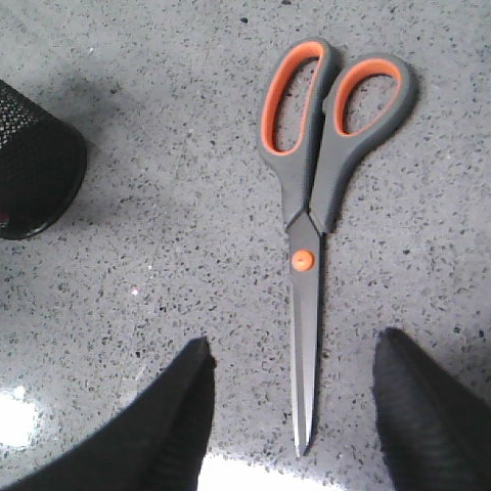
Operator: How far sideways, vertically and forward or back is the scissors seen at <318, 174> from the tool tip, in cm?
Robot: 1.2 centimetres to the right, then 1.4 centimetres up, then 13.4 centimetres forward.
